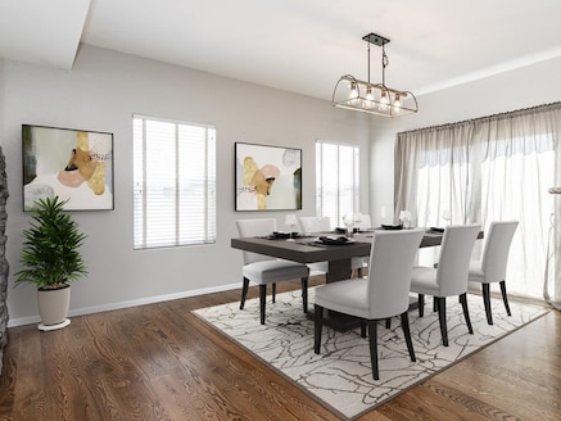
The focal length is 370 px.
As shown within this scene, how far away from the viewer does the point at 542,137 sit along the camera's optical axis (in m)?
4.09

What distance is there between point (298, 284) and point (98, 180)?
2792 mm

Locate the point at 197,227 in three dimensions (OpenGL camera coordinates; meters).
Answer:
(-1.01, -0.22, -4.51)

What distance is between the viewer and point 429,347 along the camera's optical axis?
2750 millimetres

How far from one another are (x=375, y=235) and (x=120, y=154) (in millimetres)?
2950

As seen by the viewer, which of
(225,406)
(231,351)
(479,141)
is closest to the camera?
(225,406)

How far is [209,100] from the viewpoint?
4566 millimetres

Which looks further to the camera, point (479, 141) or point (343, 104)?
point (479, 141)

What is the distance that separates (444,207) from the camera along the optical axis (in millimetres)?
4993

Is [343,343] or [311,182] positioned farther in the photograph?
[311,182]

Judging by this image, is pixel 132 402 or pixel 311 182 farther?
pixel 311 182

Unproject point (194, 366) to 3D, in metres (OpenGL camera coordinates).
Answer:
(-0.59, -1.07, -2.50)

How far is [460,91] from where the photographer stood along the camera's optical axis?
194 inches

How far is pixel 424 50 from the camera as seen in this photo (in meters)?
3.93

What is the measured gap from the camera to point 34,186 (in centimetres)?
348

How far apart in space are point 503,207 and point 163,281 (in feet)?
13.5

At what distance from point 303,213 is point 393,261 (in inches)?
123

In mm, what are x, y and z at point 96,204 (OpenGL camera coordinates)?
(-1847, 50, -3776)

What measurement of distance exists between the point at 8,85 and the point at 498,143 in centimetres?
518

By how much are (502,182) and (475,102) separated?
1.12 m

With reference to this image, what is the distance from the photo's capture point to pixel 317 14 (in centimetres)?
320

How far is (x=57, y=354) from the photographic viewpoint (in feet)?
8.89

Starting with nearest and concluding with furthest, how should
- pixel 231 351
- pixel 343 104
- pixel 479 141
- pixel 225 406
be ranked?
pixel 225 406
pixel 231 351
pixel 343 104
pixel 479 141
